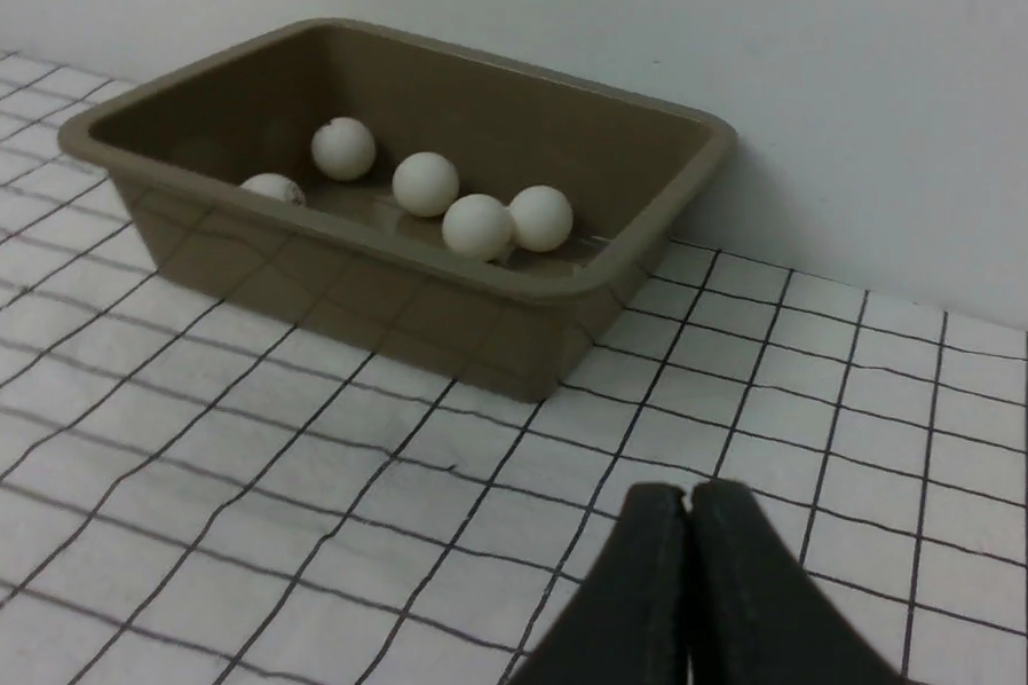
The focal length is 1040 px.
1. Which sits closer to the camera, the box @ (340, 265) or the table tennis ball @ (427, 182), in this frame?
A. the box B. the table tennis ball
A
2. Please tell me how long the box @ (340, 265) is.
A. 30.5 cm B. 47.8 cm C. 74.8 cm
A
3. Straight-line distance, the table tennis ball @ (427, 182) to the box @ (340, 265)?
A. 15.5 cm B. 31.9 cm C. 134.5 cm D. 65.5 cm
A
